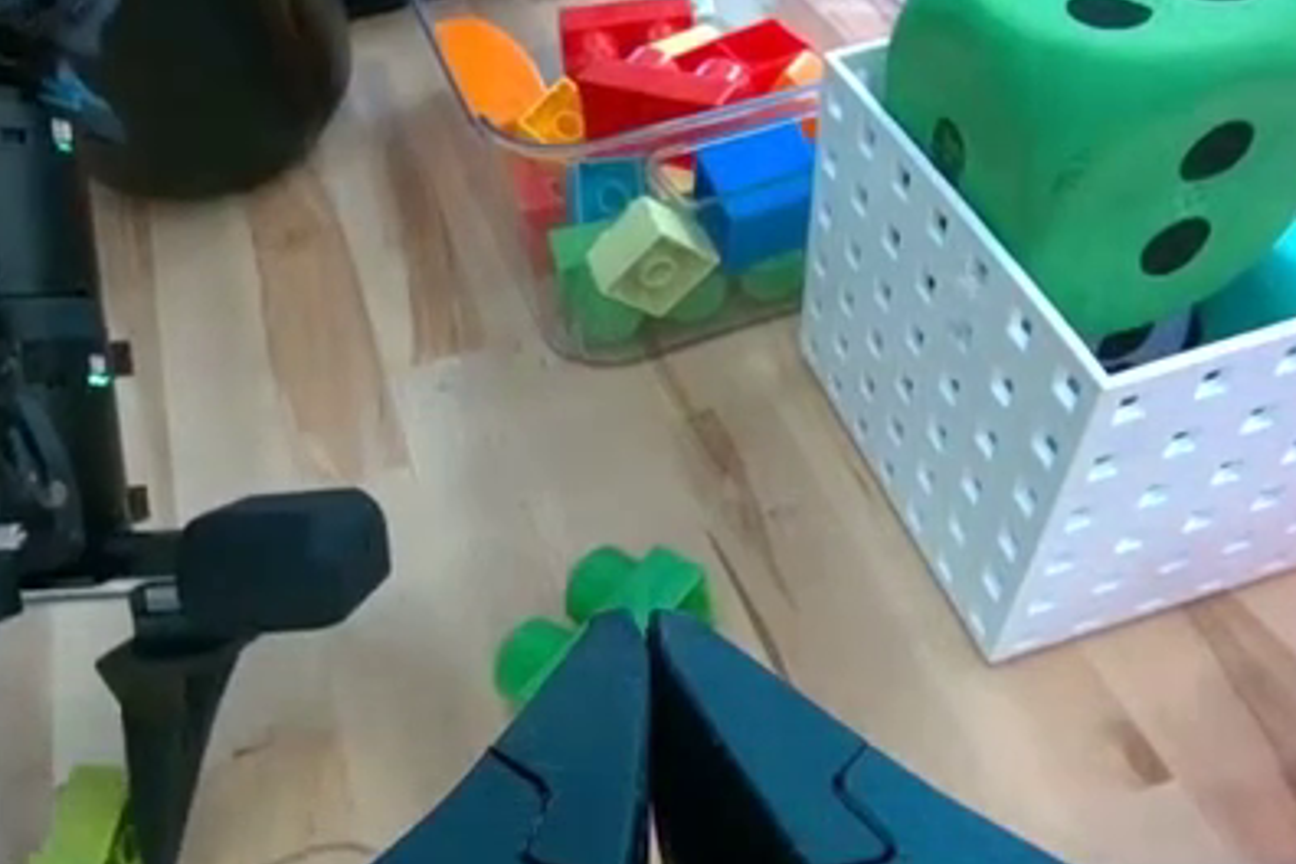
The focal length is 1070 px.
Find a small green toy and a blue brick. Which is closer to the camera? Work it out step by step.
Small green toy: at (649, 584), depth: about 31.1 cm
Blue brick: at (751, 168), depth: about 36.7 cm
Comparison: 31.1 < 36.7
Closer to the camera: small green toy
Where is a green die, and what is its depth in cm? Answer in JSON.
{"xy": [1124, 57], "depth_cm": 22.0}
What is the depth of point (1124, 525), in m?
0.27
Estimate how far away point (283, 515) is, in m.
0.25
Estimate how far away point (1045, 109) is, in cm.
22.8
